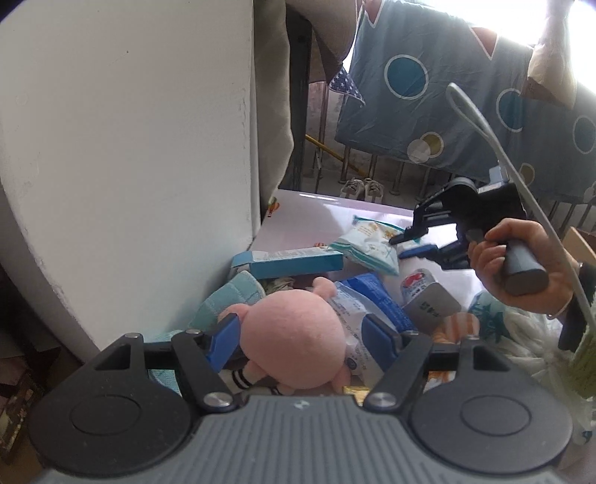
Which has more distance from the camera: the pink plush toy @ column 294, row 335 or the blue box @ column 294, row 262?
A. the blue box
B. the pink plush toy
A. the blue box
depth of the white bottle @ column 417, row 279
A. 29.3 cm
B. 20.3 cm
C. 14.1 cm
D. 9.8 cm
A. 29.3 cm
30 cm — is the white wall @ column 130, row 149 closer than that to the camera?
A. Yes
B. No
A. Yes
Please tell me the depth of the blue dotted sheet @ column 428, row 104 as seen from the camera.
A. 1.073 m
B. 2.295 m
A. 1.073 m
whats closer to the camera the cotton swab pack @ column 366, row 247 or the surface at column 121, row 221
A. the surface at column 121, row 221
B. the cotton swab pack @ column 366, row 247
A. the surface at column 121, row 221
